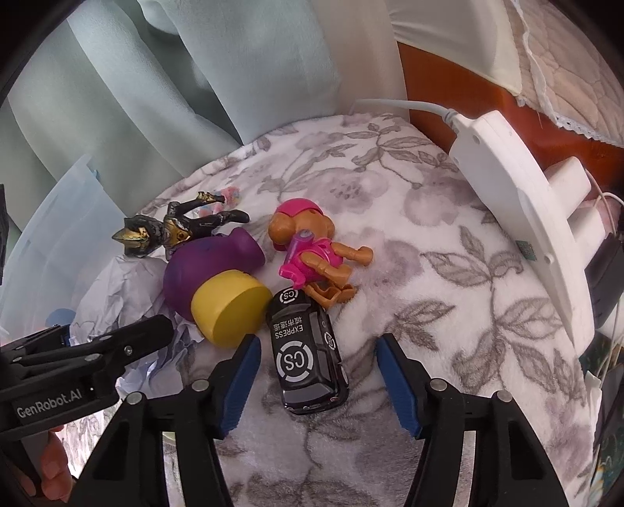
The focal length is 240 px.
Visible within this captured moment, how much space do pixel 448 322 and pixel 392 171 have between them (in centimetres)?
13.9

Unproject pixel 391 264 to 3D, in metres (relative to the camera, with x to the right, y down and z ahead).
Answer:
(0.046, -0.006, 0.140)

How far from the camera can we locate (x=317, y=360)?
0.324ft

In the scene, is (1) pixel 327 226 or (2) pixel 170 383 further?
(1) pixel 327 226

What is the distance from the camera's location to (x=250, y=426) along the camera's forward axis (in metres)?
0.11

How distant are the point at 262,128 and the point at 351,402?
0.30m

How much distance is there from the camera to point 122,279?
10.2 centimetres

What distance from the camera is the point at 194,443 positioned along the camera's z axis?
0.05m

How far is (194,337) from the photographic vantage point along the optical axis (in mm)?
135

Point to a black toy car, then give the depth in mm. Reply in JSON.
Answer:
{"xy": [306, 351], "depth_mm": 102}

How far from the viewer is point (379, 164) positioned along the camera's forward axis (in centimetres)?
19.8

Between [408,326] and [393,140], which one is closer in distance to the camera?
[408,326]

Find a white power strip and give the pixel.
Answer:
(519,203)

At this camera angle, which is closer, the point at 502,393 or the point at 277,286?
the point at 502,393

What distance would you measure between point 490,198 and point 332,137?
202 mm

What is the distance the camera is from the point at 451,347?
0.339ft

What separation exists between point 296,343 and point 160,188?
1.223 feet

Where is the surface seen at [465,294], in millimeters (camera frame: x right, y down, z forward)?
(83, 11, 115)

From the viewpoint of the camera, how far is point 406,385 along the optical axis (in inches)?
2.87
